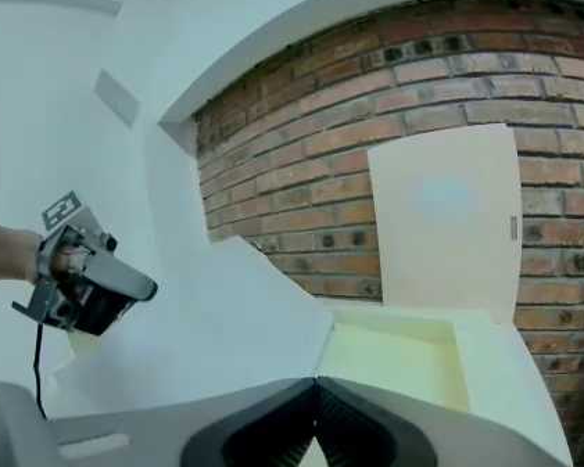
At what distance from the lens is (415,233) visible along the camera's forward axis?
32.4 cm

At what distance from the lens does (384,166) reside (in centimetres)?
34.9

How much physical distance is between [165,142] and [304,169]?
22.54 inches

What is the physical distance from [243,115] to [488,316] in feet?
2.55

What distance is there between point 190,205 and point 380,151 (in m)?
0.70

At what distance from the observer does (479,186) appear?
25.1 cm

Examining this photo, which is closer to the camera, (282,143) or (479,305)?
(479,305)

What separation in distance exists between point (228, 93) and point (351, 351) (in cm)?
84.2

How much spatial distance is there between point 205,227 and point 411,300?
2.480ft

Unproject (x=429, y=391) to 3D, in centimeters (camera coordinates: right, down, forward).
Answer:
(14.9, 16.8, 15.7)

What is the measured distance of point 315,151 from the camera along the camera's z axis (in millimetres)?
514

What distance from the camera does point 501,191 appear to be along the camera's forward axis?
230 mm

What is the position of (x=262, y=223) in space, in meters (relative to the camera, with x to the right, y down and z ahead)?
(-0.087, -0.030, 0.636)

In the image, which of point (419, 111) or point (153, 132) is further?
point (153, 132)

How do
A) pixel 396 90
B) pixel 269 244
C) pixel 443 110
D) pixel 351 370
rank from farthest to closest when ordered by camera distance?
1. pixel 269 244
2. pixel 396 90
3. pixel 443 110
4. pixel 351 370

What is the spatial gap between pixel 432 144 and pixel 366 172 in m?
0.17

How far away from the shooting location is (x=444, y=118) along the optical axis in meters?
0.34

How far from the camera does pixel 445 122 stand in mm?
340

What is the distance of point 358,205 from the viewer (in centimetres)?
46.1

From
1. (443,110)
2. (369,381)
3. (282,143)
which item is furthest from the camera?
(282,143)

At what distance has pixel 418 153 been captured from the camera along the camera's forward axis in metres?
0.30

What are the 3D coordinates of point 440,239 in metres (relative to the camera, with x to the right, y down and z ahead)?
(0.241, 0.001, 0.296)

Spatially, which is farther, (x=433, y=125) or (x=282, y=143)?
(x=282, y=143)
